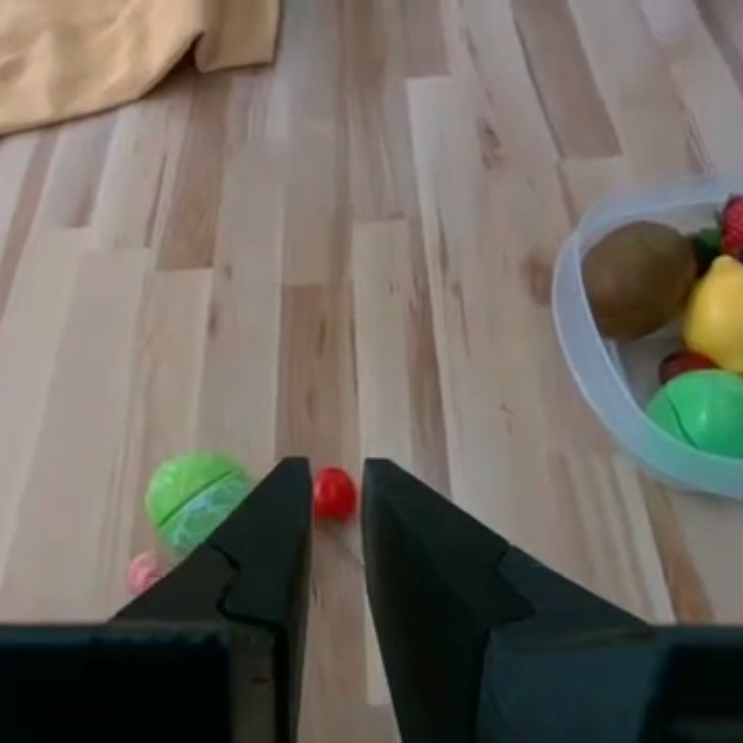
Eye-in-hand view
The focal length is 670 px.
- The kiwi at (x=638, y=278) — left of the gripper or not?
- No.
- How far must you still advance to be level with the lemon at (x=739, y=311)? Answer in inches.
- 7.9 in.
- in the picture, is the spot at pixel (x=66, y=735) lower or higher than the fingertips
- Lower.
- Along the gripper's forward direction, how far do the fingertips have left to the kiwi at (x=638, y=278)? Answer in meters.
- 0.218 m.
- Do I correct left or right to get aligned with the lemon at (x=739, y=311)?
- Right.
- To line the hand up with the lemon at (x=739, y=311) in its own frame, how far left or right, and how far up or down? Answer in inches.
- 7.7 in right and 0.8 in down.
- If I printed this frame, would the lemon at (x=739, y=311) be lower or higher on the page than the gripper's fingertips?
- Higher.
